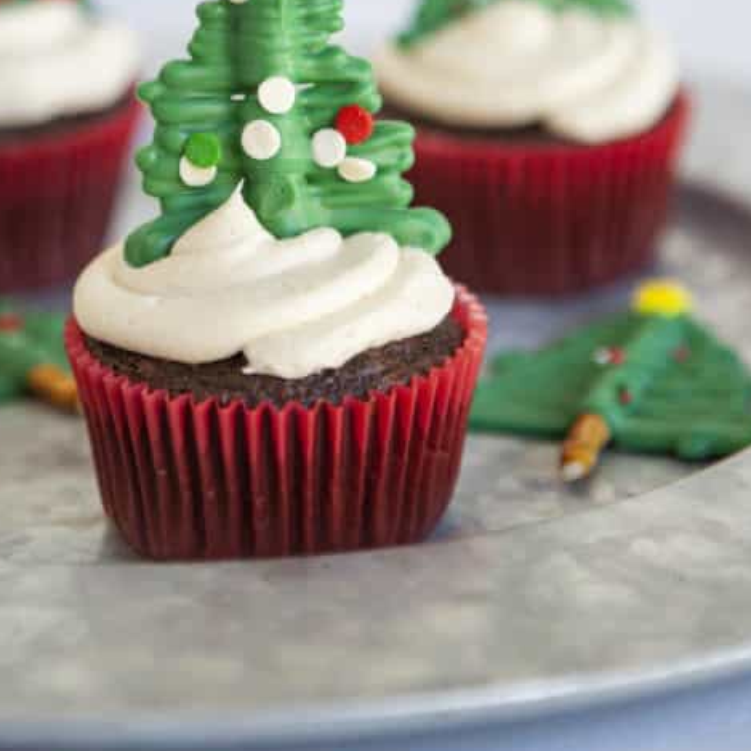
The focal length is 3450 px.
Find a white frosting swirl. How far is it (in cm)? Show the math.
Position in the image: (265, 295)
Opposite edges: (74, 298), (452, 292)
Apparent size = sqrt((452 - 74)^2 + (298 - 292)^2) = 378 px
Actual size ≈ 6.1 cm
Distance from the camera = focal length * actual size / apparent size = 3450 * 6.1 / 378 = 55.7 cm
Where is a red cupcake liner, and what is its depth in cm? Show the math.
Position in the image: (277, 461)
Opposite edges: (98, 474), (461, 447)
Apparent size = sqrt((461 - 98)^2 + (474 - 447)^2) = 364 px
Actual size ≈ 6.0 cm
Distance from the camera = focal length * actual size / apparent size = 3450 * 6.0 / 364 = 56.9 cm
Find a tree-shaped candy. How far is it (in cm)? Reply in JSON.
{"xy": [273, 93], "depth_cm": 56.5}
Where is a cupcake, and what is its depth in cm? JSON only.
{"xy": [273, 282], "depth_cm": 55.9}
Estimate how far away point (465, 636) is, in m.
0.508
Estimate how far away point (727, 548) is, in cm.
53.5
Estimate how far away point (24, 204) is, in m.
0.720
